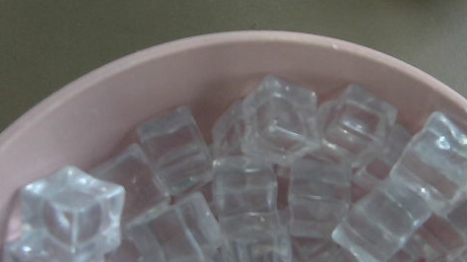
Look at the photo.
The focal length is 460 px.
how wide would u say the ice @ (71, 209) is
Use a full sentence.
Width-wise, the ice @ (71, 209) comes in at 1.3 in.
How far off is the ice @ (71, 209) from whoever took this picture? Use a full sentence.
From where the picture was taken, the ice @ (71, 209) is about 5.6 in away.
